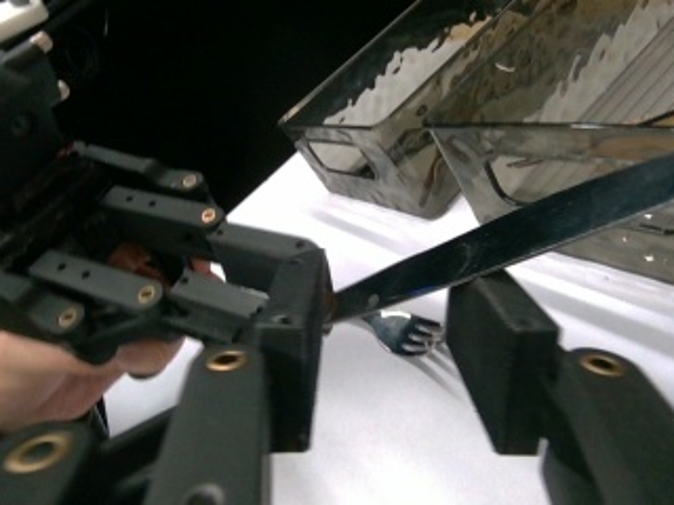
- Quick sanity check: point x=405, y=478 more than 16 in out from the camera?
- No.
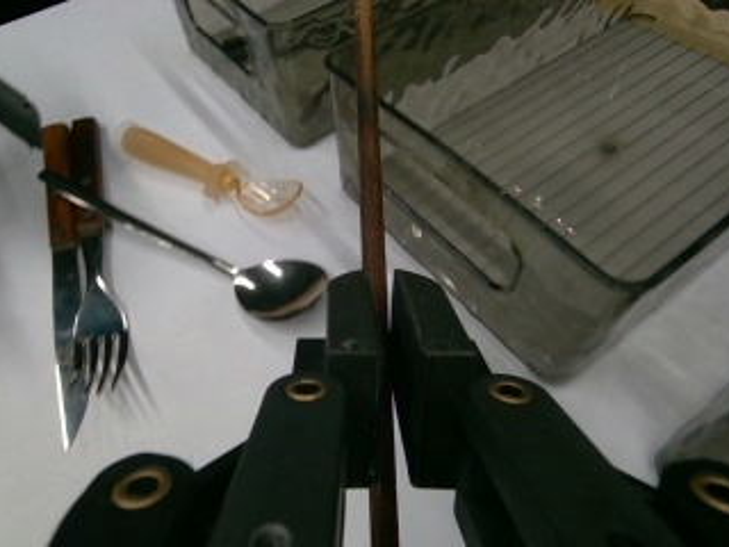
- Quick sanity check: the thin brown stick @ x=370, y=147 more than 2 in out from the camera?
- Yes.
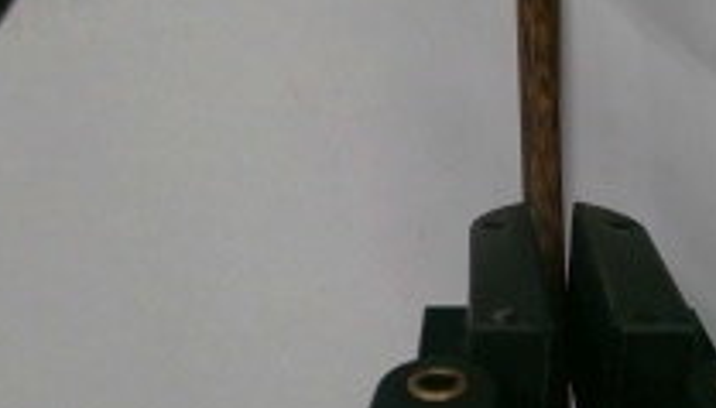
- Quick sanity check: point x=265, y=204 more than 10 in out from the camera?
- No.
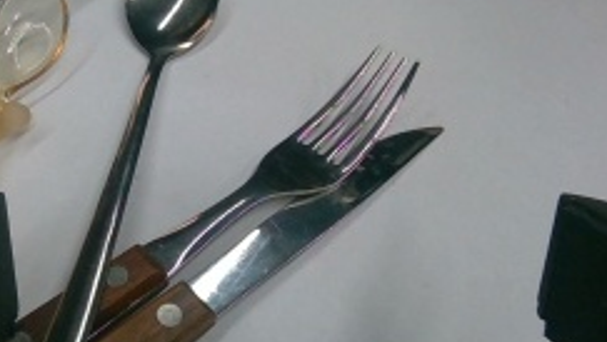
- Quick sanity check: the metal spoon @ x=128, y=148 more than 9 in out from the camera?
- No.
